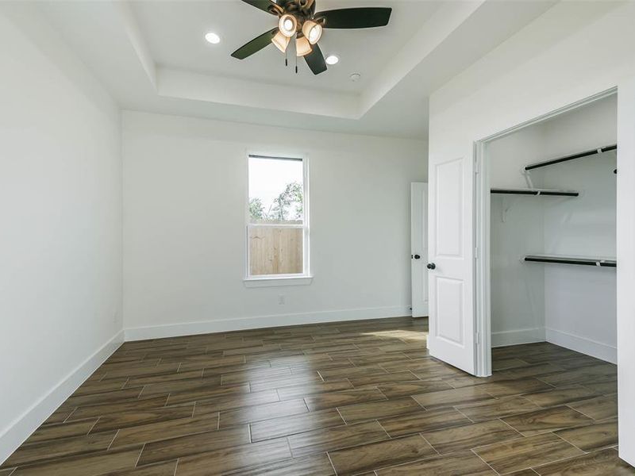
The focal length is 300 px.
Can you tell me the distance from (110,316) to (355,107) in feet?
12.4

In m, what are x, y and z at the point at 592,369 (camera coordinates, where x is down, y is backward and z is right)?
(1.21, -2.86, 2.53)

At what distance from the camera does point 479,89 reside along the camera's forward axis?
2.67m

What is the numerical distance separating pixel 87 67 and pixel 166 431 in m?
3.06

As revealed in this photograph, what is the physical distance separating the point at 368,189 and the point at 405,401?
3.04 metres

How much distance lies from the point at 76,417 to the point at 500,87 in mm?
4017

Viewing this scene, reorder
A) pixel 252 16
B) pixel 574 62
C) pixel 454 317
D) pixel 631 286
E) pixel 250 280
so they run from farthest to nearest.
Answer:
pixel 250 280 > pixel 454 317 > pixel 252 16 > pixel 574 62 > pixel 631 286

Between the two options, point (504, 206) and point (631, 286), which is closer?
point (631, 286)

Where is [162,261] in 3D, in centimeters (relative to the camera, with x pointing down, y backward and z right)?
(29, -366, -195)

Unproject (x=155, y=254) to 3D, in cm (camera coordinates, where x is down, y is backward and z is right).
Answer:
(20, -363, -202)

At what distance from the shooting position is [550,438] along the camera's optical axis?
1.86m

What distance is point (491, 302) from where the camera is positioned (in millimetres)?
3453

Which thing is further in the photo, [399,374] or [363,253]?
[363,253]

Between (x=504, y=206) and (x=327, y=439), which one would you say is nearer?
(x=327, y=439)

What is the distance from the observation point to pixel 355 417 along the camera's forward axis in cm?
202

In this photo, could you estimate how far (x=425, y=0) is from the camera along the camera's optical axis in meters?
2.29

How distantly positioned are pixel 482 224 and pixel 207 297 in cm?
324

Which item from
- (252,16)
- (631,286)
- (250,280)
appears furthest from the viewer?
(250,280)

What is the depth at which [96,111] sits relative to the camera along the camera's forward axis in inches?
110

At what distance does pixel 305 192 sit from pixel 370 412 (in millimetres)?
2947

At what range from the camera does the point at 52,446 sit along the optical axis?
168 centimetres

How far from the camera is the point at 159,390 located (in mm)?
2357

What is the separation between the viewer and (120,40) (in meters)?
2.26
